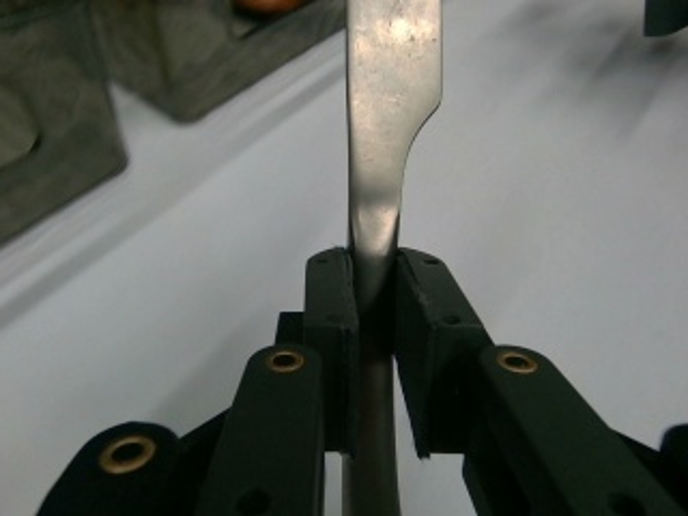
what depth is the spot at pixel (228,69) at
23.2 centimeters or so.
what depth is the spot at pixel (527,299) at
19.9 centimeters or so.
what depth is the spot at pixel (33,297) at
17.0 centimeters or so.
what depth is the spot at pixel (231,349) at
17.0 centimeters or so.
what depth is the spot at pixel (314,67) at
27.5 centimeters or so.
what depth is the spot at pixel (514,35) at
32.8 centimeters or so.
